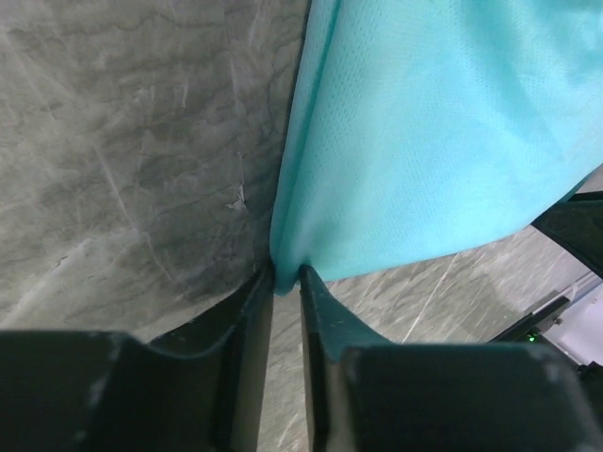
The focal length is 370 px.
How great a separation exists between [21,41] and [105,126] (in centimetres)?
2.2

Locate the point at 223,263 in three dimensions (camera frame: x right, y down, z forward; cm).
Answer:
(-2.8, 1.3, 13.6)

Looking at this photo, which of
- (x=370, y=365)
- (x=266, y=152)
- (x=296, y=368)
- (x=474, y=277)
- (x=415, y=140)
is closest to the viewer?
(x=370, y=365)

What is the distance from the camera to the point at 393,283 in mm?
216

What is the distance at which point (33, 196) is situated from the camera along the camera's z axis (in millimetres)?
90

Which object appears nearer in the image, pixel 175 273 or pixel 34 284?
pixel 34 284

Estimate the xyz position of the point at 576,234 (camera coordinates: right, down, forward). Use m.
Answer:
(0.170, 0.004, 0.224)

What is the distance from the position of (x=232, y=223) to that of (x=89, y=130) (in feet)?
0.174

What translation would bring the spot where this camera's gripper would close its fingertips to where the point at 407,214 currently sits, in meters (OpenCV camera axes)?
(0.053, -0.024, 0.011)

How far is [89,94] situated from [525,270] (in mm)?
373

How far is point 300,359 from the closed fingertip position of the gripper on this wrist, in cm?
8.3

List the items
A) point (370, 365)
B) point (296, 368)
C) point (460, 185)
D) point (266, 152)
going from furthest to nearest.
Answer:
point (296, 368) > point (460, 185) > point (266, 152) > point (370, 365)

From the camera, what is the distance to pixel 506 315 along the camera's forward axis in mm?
403

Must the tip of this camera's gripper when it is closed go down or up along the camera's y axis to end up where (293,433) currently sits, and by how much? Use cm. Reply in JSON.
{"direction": "down", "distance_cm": 13.4}

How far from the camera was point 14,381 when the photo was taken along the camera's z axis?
31 millimetres

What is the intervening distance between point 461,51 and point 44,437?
14.4 centimetres

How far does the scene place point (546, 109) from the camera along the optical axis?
0.536ft

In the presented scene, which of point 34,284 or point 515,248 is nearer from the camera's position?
point 34,284

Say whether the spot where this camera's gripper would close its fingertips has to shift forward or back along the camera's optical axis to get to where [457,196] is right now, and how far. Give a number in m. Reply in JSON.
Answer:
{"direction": "forward", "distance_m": 0.021}

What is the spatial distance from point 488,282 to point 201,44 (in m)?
0.297

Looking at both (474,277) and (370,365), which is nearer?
(370,365)

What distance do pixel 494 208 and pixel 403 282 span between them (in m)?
0.066

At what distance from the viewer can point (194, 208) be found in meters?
0.116

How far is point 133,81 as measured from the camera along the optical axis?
87 millimetres

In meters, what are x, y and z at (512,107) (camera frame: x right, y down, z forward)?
(0.089, -0.050, 0.153)

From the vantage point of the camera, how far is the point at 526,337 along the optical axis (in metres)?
0.463

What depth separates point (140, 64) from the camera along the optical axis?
0.086 metres
